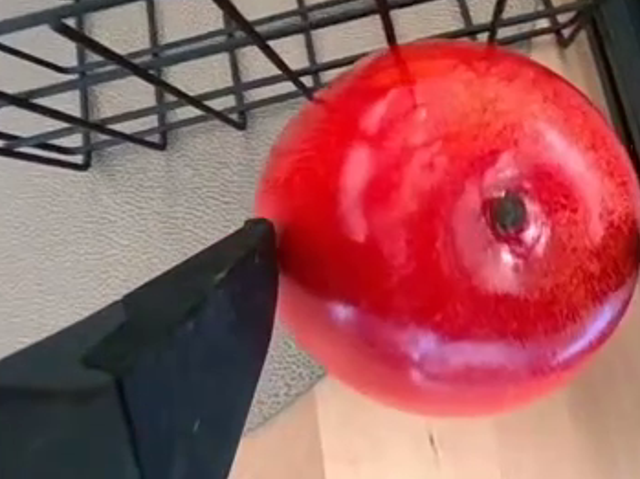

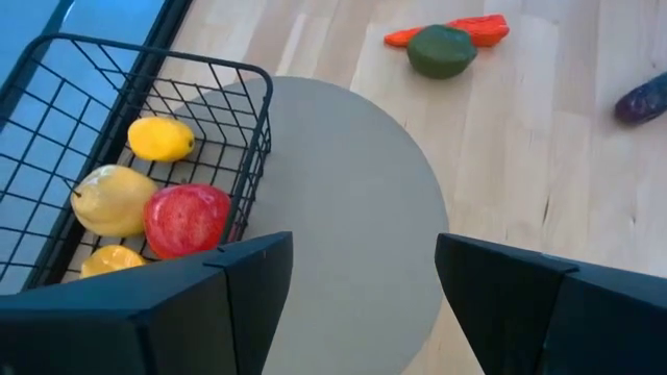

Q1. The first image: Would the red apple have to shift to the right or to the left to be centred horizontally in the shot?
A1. left

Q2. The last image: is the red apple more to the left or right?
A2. left

